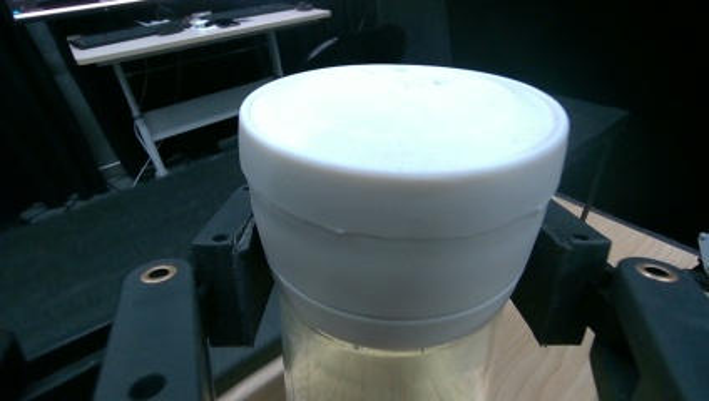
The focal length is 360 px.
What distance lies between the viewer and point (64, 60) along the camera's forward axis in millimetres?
1673

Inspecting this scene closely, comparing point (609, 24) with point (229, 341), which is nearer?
point (229, 341)

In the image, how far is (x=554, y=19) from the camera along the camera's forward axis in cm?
89.4

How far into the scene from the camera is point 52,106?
5.611 ft

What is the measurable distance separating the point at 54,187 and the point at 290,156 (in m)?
2.343

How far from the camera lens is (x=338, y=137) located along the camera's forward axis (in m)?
0.061

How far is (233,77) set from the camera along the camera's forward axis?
6.539 feet

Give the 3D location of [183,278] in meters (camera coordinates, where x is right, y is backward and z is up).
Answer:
(-0.033, -0.069, -0.015)

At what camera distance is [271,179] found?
0.198 feet

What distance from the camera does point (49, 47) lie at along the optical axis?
163.7 centimetres

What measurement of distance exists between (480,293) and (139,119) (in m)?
1.948

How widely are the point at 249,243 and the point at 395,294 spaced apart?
0.034m

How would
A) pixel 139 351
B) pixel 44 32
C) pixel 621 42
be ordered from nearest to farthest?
pixel 139 351 → pixel 621 42 → pixel 44 32

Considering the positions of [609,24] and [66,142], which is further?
[66,142]

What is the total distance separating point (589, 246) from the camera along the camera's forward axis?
74 mm

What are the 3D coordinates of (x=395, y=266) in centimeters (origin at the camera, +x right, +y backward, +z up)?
(0.7, -6.0, -1.1)

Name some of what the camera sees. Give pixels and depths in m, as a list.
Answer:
- white-lidded jar [393,241]: 0.057 m

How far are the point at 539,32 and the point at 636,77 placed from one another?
265 mm
